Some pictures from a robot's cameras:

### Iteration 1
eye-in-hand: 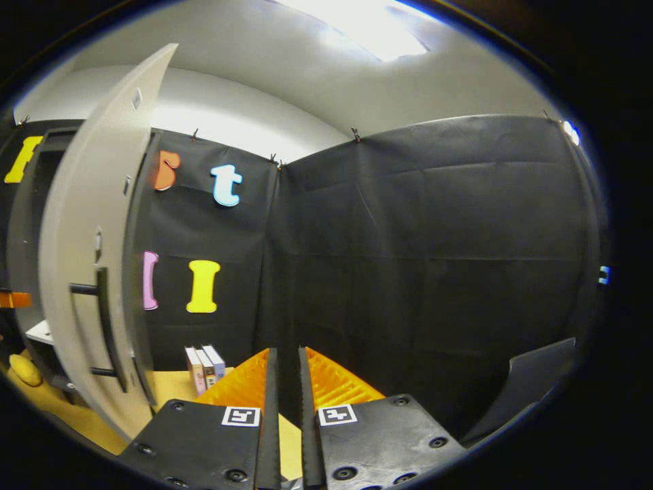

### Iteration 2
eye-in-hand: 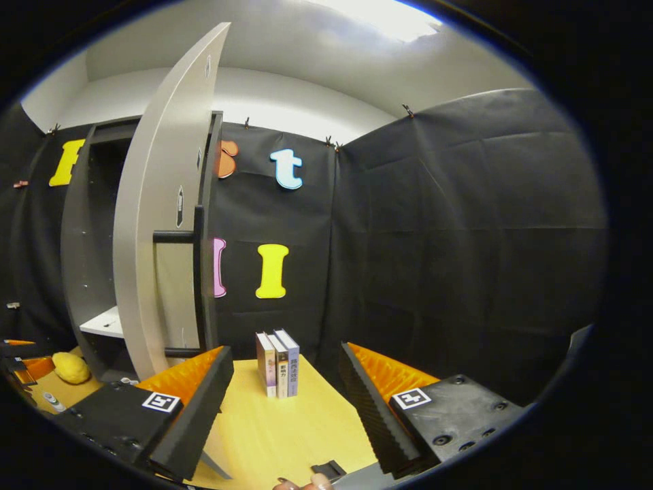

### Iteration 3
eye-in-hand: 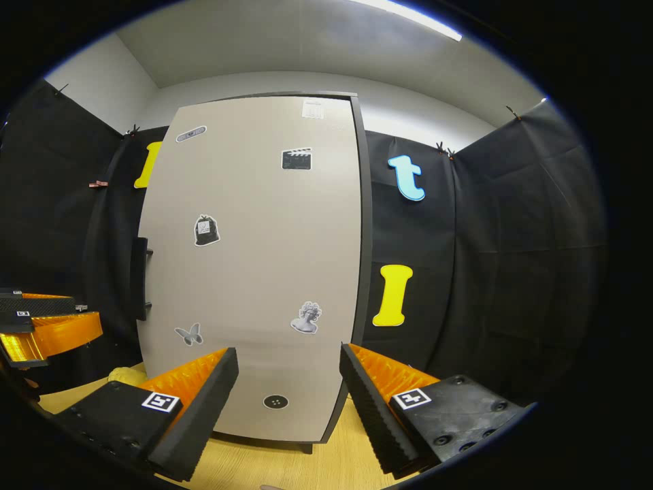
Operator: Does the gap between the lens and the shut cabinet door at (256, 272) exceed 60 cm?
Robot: no
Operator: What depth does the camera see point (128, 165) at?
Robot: 72.8 cm
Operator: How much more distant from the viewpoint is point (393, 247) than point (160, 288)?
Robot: 68.3 cm
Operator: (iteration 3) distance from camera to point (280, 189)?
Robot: 29.6 cm
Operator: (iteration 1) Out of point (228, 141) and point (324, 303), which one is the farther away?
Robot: point (228, 141)
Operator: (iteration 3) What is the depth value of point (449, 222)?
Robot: 100.2 cm
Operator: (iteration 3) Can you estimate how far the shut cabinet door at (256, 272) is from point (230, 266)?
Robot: 3.7 cm
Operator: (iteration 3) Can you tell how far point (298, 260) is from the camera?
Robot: 28.5 cm
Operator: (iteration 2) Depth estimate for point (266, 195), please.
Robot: 104.9 cm
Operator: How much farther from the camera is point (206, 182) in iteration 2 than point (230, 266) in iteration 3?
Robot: 12.4 cm
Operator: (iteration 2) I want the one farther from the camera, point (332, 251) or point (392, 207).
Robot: point (332, 251)
